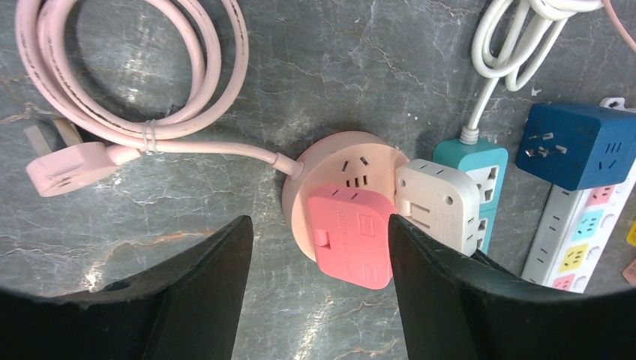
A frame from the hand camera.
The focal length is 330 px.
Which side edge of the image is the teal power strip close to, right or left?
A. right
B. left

A. right

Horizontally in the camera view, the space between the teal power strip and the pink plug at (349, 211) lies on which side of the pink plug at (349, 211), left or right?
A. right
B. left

A. right

